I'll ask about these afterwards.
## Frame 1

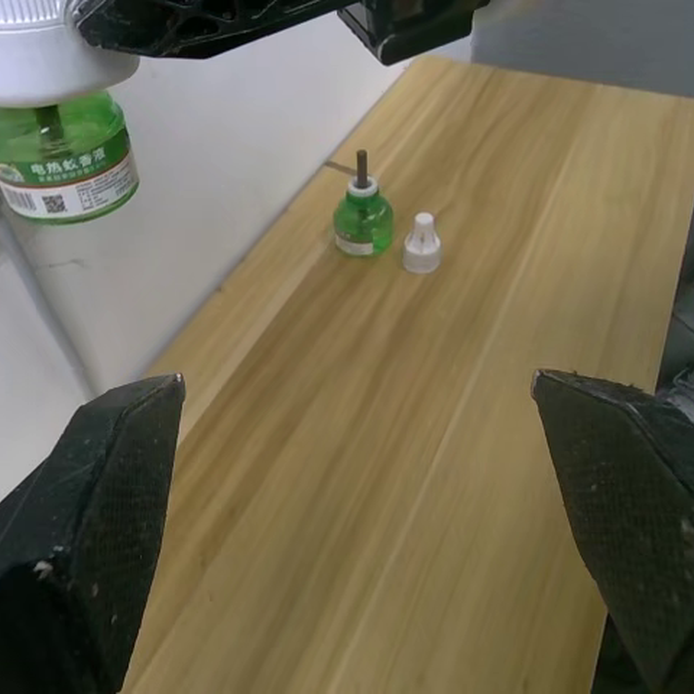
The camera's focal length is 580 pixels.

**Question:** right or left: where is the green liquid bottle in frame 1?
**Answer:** left

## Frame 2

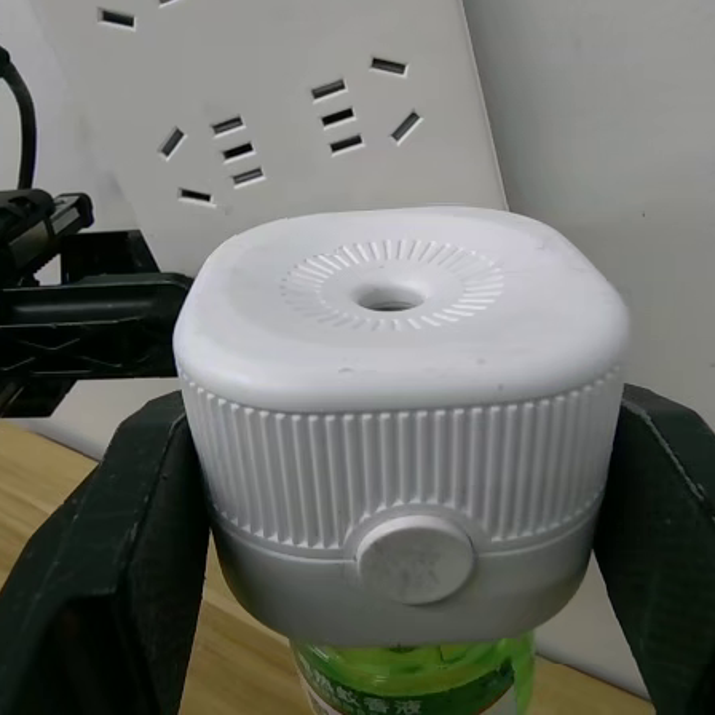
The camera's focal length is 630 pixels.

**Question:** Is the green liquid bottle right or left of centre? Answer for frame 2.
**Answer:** right

